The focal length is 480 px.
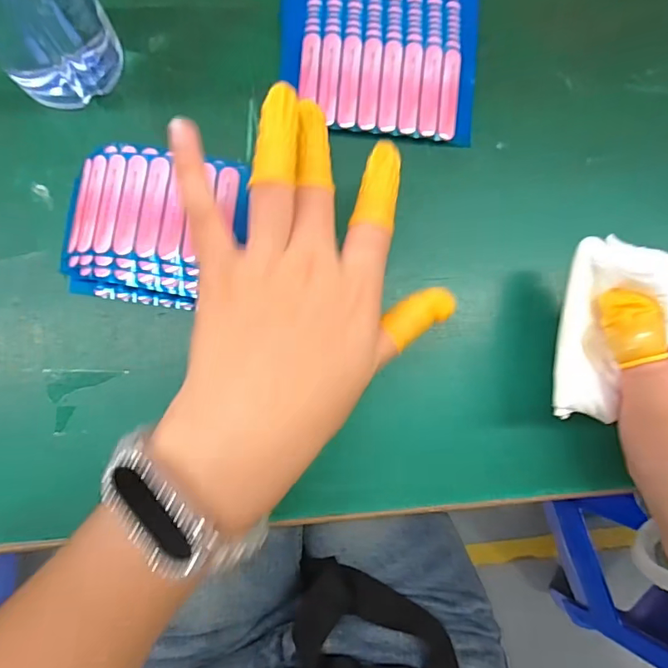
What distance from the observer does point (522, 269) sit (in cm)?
30.0

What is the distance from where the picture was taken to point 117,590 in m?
0.197

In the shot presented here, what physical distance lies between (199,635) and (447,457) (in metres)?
0.272

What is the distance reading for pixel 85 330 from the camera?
26.0 cm

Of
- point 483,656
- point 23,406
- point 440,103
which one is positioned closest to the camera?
point 23,406

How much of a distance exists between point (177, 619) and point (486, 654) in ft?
0.859

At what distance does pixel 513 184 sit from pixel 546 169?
22 mm

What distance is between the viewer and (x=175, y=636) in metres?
0.381

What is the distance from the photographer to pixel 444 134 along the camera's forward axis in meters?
0.282

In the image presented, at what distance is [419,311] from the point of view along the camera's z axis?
0.232 m

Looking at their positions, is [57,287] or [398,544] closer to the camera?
[57,287]

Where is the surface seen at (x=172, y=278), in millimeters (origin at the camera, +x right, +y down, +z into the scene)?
(-82, -28, 244)

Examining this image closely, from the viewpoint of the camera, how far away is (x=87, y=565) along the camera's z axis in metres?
0.195

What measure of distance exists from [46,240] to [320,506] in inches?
8.25

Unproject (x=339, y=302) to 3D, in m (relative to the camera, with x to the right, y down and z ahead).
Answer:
(0.002, -0.013, 0.203)

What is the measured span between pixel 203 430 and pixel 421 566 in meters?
0.326

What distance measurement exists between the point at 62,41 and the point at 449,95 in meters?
0.205

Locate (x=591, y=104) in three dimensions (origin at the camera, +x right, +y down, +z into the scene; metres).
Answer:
(0.159, -0.141, 0.299)

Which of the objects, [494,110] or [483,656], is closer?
[494,110]

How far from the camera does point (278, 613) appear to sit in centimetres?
41.0

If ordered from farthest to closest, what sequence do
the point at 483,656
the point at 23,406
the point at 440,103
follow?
1. the point at 483,656
2. the point at 440,103
3. the point at 23,406

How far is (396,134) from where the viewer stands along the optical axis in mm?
278
